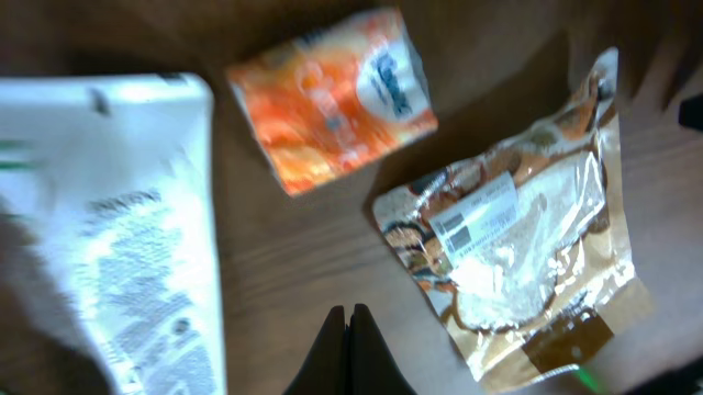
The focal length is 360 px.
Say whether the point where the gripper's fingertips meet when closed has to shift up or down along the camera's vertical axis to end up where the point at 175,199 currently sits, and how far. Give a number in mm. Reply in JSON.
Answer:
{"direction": "up", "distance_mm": 33}

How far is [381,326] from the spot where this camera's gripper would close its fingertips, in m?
0.150

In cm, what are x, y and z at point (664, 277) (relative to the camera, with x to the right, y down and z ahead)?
(29.2, 7.4, 33.1)

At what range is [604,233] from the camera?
0.847 ft

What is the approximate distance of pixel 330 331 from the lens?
0.257 ft

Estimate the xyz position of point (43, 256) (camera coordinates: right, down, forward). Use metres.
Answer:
(-0.100, 0.019, 0.114)

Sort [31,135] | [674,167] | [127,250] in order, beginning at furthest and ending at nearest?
1. [674,167]
2. [127,250]
3. [31,135]

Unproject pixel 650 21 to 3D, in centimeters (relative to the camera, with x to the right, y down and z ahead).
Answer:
(17.4, -10.3, 20.6)

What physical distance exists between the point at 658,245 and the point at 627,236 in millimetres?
53

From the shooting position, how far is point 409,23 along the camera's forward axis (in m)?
0.162

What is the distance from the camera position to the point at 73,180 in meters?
0.112

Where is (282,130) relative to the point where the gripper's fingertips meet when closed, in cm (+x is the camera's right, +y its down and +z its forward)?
(-2.5, -6.0, 4.0)

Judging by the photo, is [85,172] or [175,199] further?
[175,199]

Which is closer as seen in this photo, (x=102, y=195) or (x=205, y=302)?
(x=102, y=195)

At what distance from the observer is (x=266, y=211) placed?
0.177m

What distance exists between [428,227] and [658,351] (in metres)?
0.390

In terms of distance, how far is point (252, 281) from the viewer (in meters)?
0.190

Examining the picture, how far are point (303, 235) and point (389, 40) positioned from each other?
10.4 cm

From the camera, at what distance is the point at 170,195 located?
134 mm

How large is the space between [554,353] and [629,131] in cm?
18.2

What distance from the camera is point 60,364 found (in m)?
0.174

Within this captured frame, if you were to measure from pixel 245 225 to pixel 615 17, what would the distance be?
23.2cm

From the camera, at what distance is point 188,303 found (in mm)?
155

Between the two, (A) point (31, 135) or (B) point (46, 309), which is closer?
(A) point (31, 135)

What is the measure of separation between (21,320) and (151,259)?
3.26 inches

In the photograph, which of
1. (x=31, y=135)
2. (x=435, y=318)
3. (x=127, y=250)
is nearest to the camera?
(x=31, y=135)

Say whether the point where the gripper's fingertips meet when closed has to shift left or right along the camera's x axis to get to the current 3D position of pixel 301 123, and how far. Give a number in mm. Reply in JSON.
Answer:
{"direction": "left", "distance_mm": 19}
